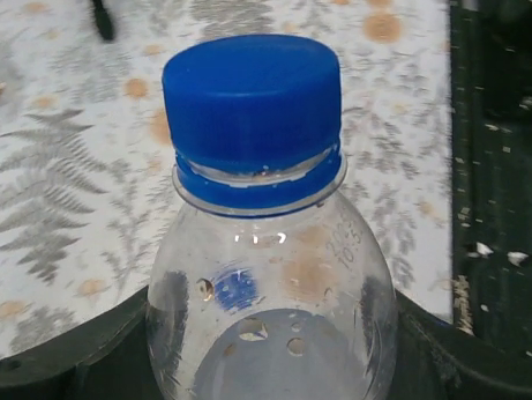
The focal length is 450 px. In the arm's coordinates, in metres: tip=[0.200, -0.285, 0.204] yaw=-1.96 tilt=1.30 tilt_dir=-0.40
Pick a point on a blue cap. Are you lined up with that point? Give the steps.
Blue cap: at (254, 102)
Where the gripper would land, going straight down: (275, 285)
Offset right in the image ≈ -0.004 m
Offset up in the image ≈ -0.002 m
Image right, in the arm's axes = (cos(yaw), sin(yaw)) = (cos(-1.96), sin(-1.96)) = (-0.379, -0.925)
Image up, in the arm's axes = (-sin(yaw), cos(yaw)) = (0.925, -0.379)
Move = offset right × image right + offset up × image up = -0.004 × (-0.379, -0.925) + (-0.002) × (0.925, -0.379) = (0.000, 0.004) m
New position = tip + move = (0.200, -0.285) + (0.000, 0.004) = (0.200, -0.281) m
Length of the move = √(0.000² + 0.004²) = 0.004 m
Lined up (within 0.02 m)? 0.004 < 0.02, so yes
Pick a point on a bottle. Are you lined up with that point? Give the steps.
Bottle: at (271, 304)
Where the gripper would land, going straight down: (275, 285)
Offset right in the image ≈ -0.001 m
Offset up in the image ≈ -0.023 m
Image right, in the arm's axes = (cos(yaw), sin(yaw)) = (cos(-1.96), sin(-1.96)) = (-0.379, -0.925)
Image up, in the arm's axes = (-sin(yaw), cos(yaw)) = (0.925, -0.379)
Move = offset right × image right + offset up × image up = -0.001 × (-0.379, -0.925) + (-0.023) × (0.925, -0.379) = (-0.021, 0.010) m
New position = tip + move = (0.200, -0.285) + (-0.021, 0.010) = (0.179, -0.275) m
Length of the move = √((-0.021)² + 0.010²) = 0.023 m
Lined up (within 0.02 m)? 0.023 ≥ 0.02, so no
